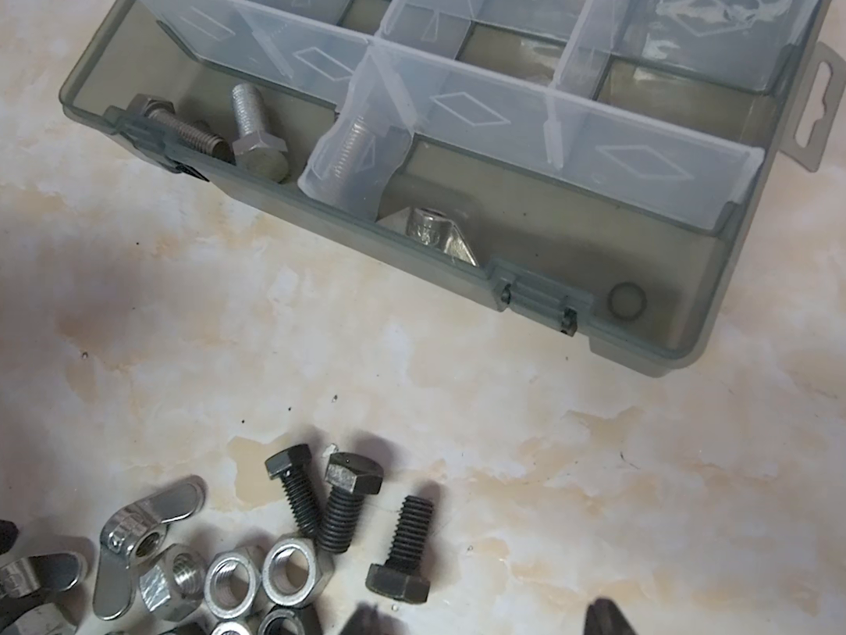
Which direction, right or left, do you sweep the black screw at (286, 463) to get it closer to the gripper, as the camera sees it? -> right
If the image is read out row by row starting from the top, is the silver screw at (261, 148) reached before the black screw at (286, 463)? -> yes
